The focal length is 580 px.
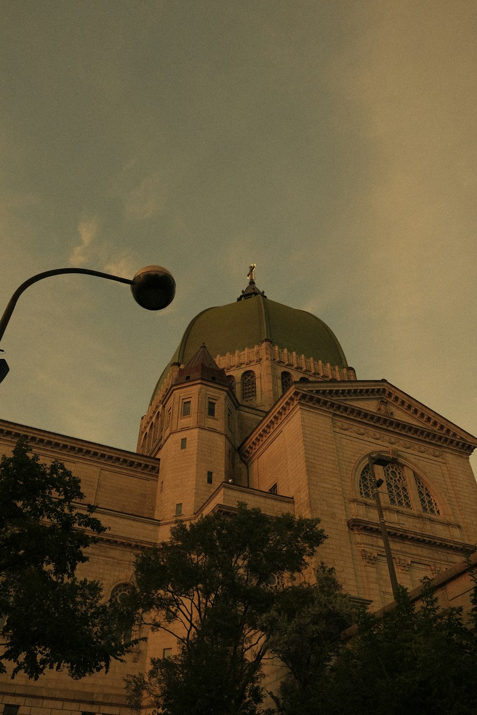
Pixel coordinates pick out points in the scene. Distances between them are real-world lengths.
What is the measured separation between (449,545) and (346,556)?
6749 mm

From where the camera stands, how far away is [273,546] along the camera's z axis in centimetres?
1952

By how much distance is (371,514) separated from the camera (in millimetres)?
30016

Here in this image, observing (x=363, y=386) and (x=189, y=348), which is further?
(x=189, y=348)

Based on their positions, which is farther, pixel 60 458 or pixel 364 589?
pixel 60 458

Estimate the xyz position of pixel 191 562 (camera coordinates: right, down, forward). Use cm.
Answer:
(-153, 669, 1905)

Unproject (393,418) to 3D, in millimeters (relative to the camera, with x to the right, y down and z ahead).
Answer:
(9379, 3714, 35438)

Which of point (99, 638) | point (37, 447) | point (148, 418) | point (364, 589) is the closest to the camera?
point (99, 638)

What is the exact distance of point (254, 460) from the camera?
36.9 meters

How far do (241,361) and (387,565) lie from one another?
2363 cm

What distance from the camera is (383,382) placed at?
36.8 metres

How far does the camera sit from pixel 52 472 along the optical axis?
14.7 metres

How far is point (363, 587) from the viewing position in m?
26.8

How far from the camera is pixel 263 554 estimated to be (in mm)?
19172

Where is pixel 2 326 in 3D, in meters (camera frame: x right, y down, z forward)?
(-3.56, -0.47, 8.80)

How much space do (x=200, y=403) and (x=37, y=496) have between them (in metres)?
23.5

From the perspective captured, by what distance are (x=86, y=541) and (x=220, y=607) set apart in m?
4.97

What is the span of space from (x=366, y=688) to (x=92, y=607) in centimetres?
706

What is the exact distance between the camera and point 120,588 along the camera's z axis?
1125 inches

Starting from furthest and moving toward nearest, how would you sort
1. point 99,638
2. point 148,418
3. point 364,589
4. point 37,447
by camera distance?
point 148,418 → point 37,447 → point 364,589 → point 99,638

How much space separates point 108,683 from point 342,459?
1554 cm

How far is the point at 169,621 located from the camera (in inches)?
768

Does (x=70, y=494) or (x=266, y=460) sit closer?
(x=70, y=494)
